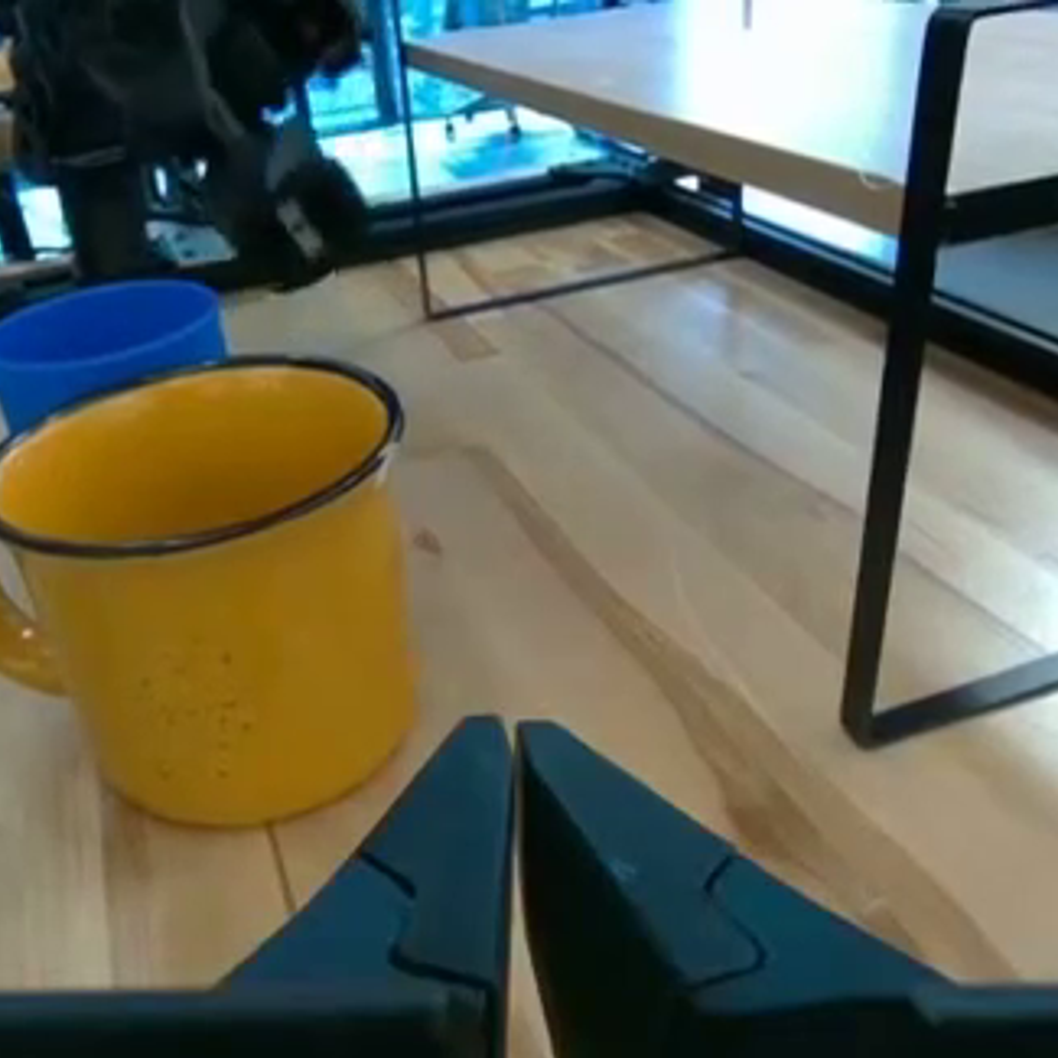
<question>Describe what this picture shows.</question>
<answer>A robot gripper points over a wooden surface with a yellow mug and a blue cup on the left, a raised wooden shelf with black metal legs on the right, and dark robotic-looking equipment in the background.</answer>
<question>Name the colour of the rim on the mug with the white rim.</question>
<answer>The mug's rim is black, not white.</answer>
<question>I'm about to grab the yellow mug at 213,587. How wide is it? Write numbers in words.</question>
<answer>Ten centimetres.</answer>
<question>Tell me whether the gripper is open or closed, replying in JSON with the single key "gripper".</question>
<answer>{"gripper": "closed"}</answer>
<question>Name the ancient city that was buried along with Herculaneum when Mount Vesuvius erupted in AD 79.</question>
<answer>The city was Pompeii.</answer>
